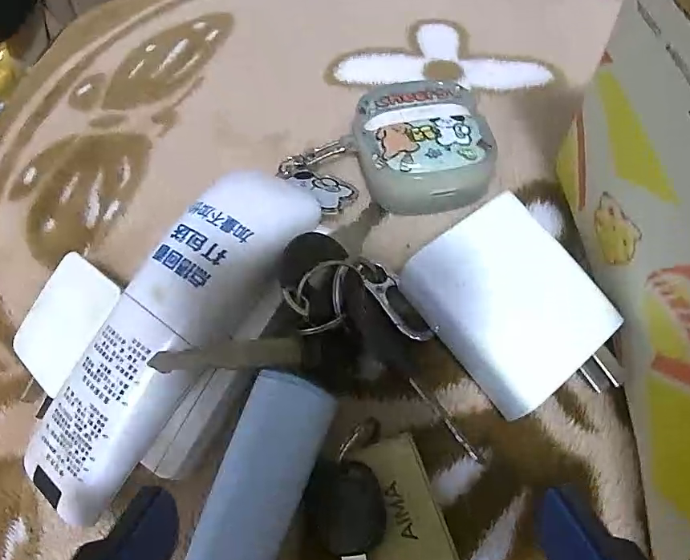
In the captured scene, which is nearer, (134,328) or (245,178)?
(134,328)

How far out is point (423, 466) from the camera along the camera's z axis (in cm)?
15.3

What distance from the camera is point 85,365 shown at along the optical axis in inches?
5.89

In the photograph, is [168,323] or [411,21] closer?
[168,323]

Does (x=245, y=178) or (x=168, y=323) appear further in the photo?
(x=245, y=178)

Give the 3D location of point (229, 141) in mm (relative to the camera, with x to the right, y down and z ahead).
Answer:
(-54, -67, 226)

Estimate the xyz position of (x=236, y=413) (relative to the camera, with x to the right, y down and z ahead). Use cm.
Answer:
(-3.8, 4.6, 16.6)

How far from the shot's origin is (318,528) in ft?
0.47

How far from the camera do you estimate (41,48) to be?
2.430 feet

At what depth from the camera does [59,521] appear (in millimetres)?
153

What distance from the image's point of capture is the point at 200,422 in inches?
6.05

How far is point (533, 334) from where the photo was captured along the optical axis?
14.5 centimetres

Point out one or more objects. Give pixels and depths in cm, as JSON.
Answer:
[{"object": "cartoon earbud case", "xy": [426, 149], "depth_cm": 18.2}, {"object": "white charger", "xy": [511, 305], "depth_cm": 14.9}, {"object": "smaller white plug", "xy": [66, 320], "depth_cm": 17.1}, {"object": "pale blue stick", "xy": [246, 529], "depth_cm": 13.0}, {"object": "white tube", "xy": [108, 398], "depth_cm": 14.4}]

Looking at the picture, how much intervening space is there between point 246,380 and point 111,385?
4.7 cm

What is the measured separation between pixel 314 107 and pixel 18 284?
0.17 metres

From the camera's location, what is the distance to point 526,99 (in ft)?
0.73

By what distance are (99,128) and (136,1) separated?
6.71 inches

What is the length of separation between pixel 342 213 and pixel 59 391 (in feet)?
0.42
